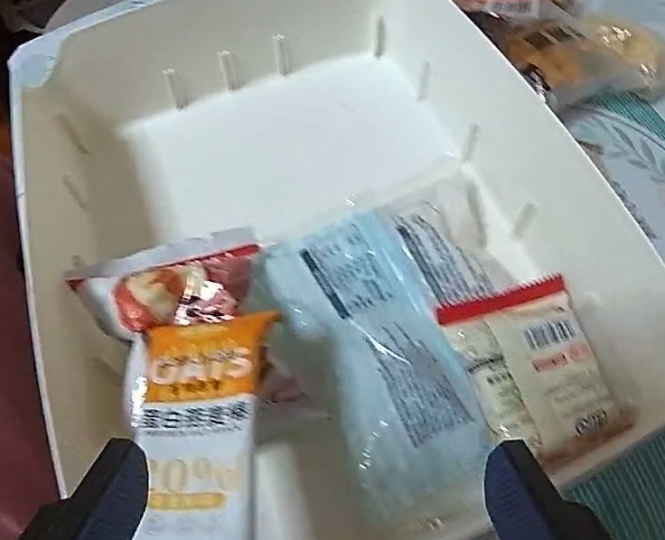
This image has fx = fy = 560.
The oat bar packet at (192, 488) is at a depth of 164 mm.
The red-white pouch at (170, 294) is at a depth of 232 mm.
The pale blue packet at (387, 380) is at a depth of 240 mm.
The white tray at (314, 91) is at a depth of 372 mm.
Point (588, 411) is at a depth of 221 mm.
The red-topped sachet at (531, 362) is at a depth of 232 mm.
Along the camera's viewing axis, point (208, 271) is 239 mm out.
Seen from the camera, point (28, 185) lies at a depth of 236 mm.
